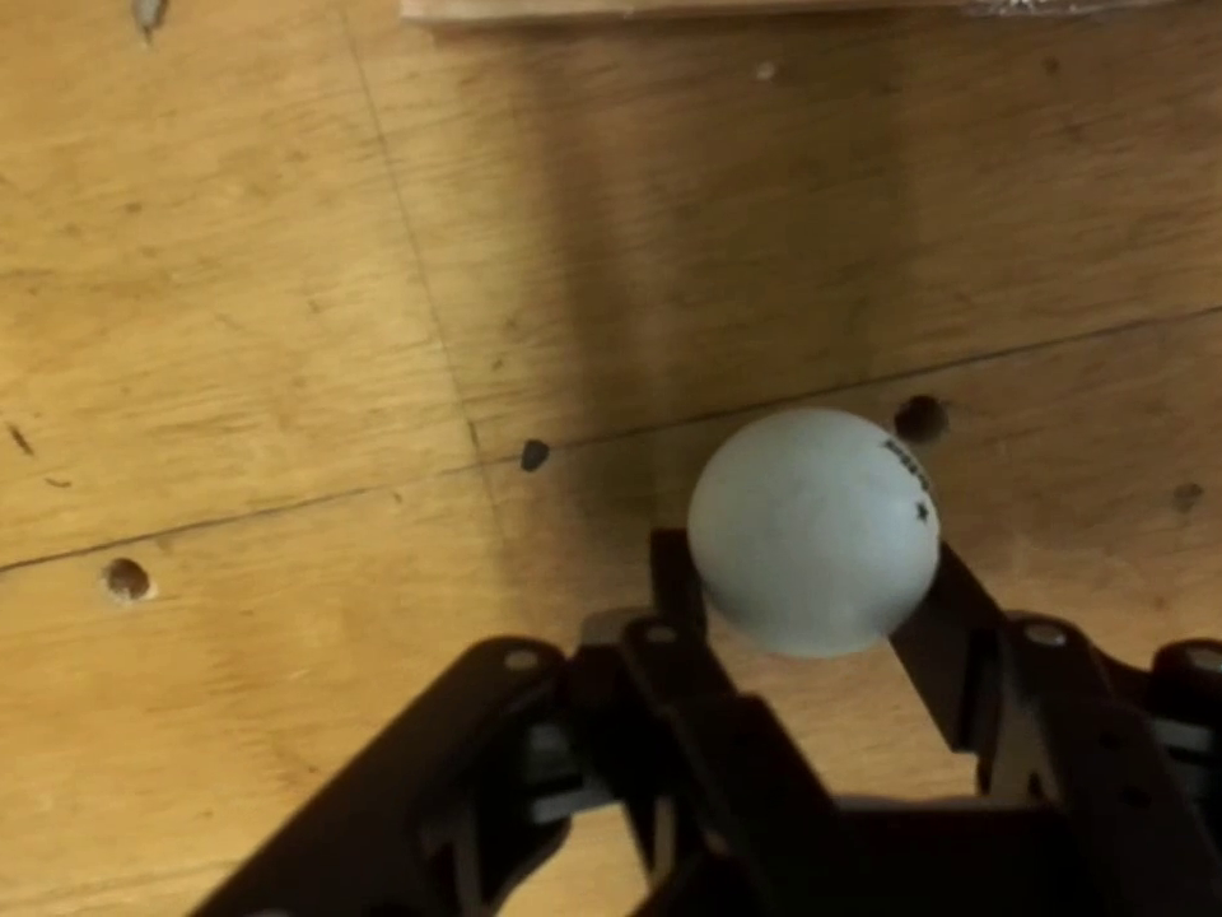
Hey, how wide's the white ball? Close to 39 mm.
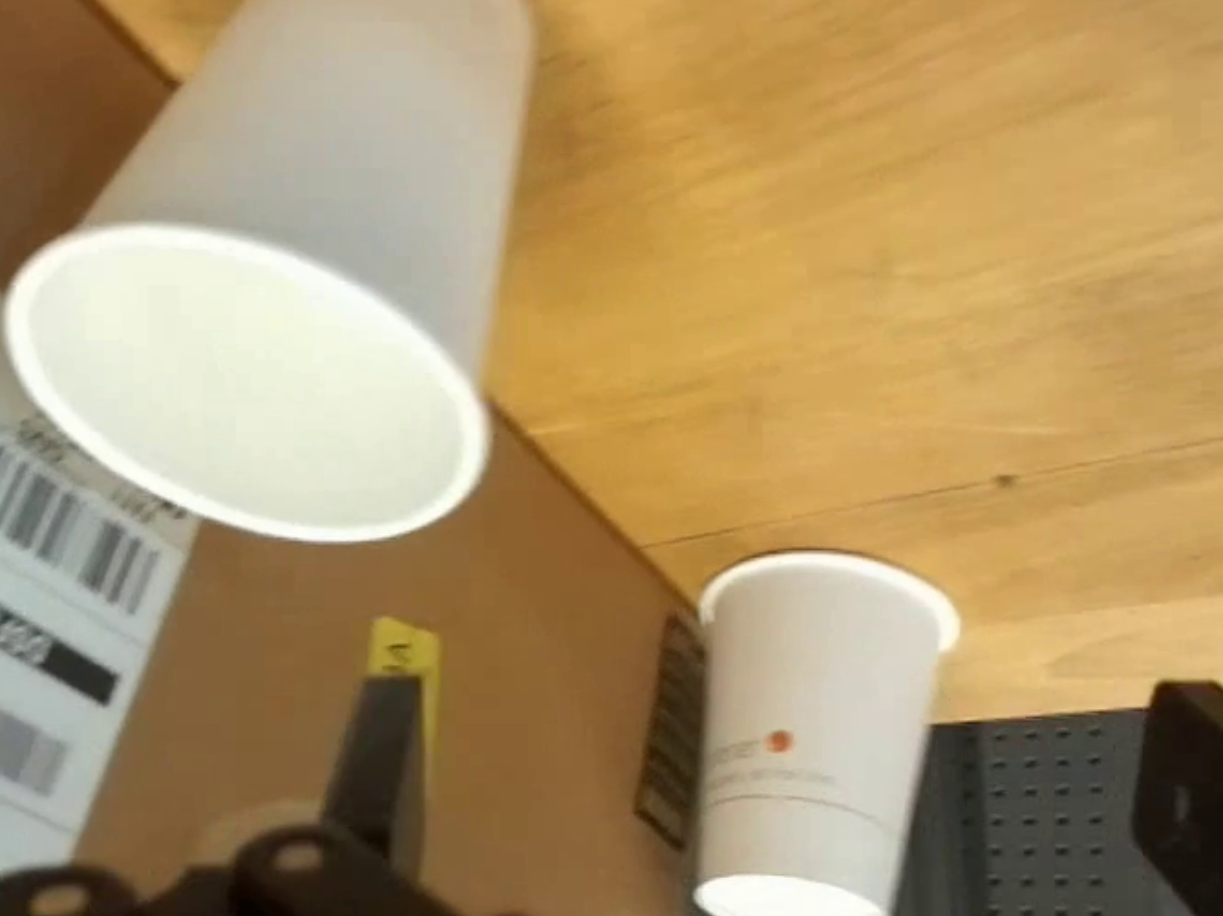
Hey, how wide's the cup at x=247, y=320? Close to 73 mm.
